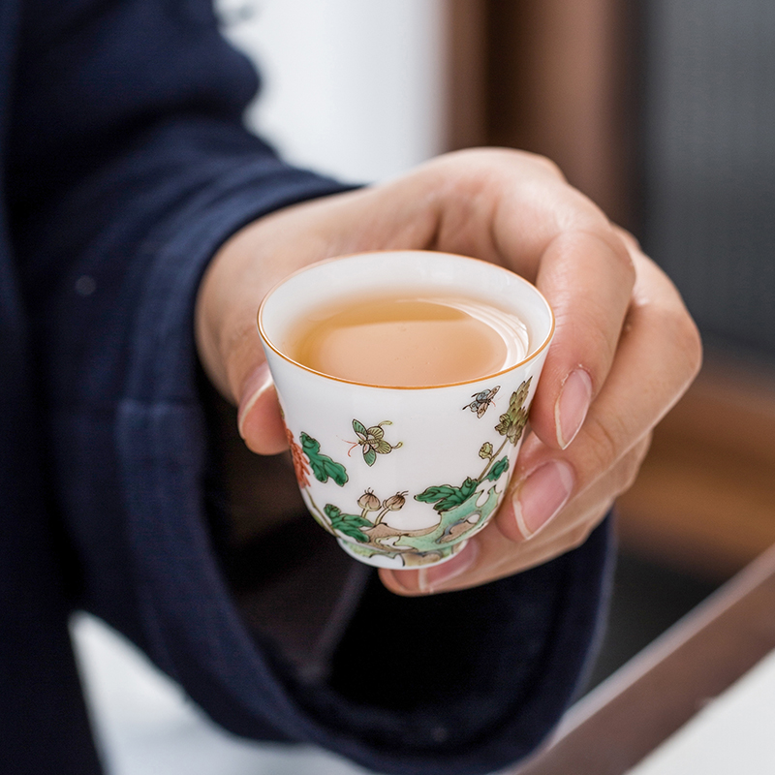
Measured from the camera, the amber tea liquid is 282 millimetres away.
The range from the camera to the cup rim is 248 millimetres.
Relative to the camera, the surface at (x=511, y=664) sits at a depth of 355 millimetres.
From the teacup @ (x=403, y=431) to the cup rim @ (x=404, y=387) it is 12 millimetres.
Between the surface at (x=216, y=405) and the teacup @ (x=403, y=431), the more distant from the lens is the surface at (x=216, y=405).
